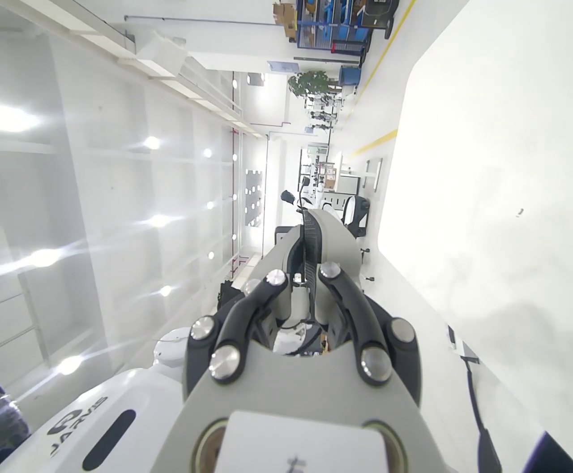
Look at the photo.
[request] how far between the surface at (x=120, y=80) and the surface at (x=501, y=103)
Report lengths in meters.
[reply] 5.594
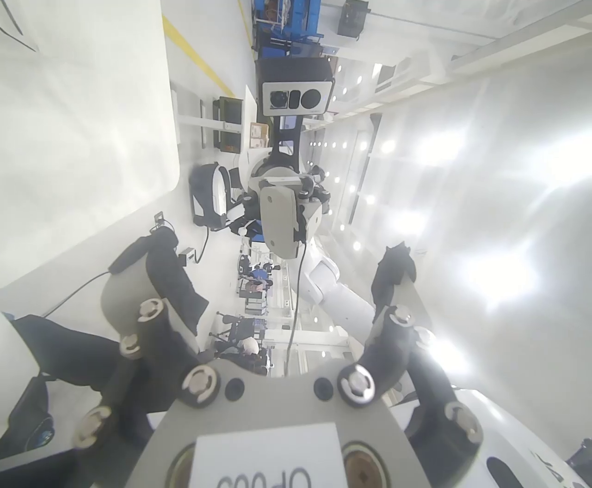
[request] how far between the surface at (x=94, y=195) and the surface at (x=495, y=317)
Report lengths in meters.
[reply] 4.803
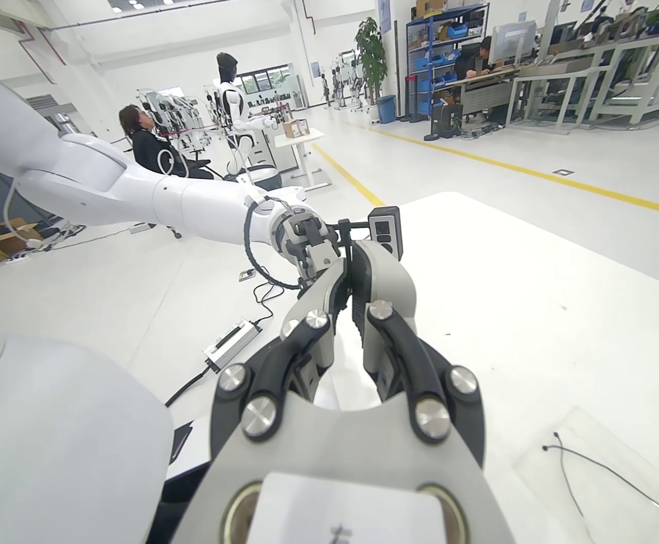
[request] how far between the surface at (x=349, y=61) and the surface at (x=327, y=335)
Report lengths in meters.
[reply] 6.619
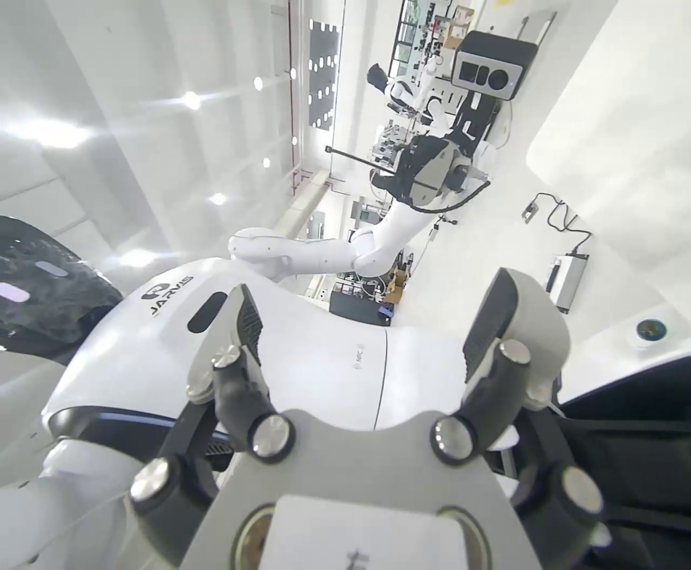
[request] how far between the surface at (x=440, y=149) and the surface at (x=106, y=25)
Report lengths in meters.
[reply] 5.154
